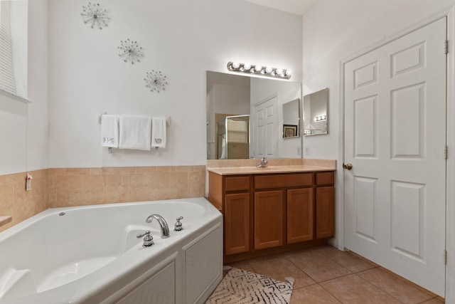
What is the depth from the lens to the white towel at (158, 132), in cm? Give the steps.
Opposite edges: (159, 117), (158, 147)
Physical size across the view ≈ 31.3 cm
Size in pixels = √((159 − 158)² + (147 − 117)²) = 30 px
Focal length ≈ 210 px
Distance from the camera = focal length × physical size ÷ size in pixels = 210 × 31.3 ÷ 30 = 219.1 cm
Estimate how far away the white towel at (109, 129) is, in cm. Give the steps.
Opposite edges: (110, 114), (109, 147)
Physical size across the view ≈ 31.7 cm
Size in pixels = √((110 − 109)² + (147 − 114)²) = 33 px
Distance from the camera = focal length × physical size ÷ size in pixels = 210 × 31.7 ÷ 33 = 201.7 cm
